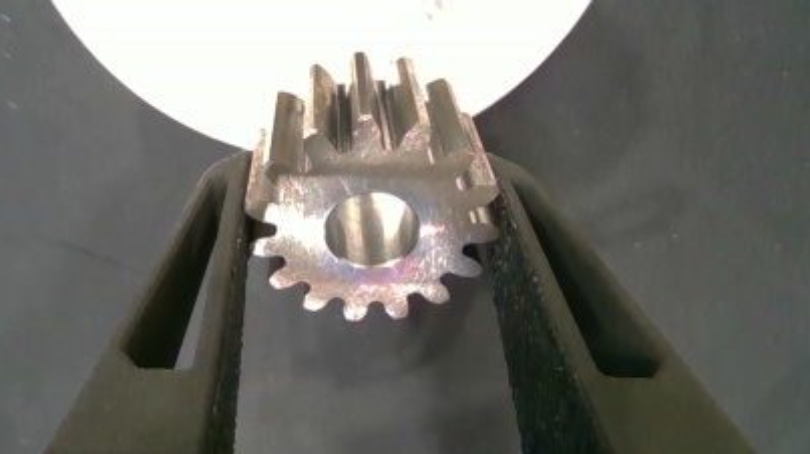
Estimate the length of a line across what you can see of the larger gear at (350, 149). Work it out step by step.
True size ≈ 4.4 cm
Edges: (320, 67), (407, 302)
Size in the image = √((407 - 320)² + (302 - 67)²) = 251 px
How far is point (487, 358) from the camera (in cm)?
20.9
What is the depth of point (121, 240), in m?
0.185
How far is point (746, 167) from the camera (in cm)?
18.1
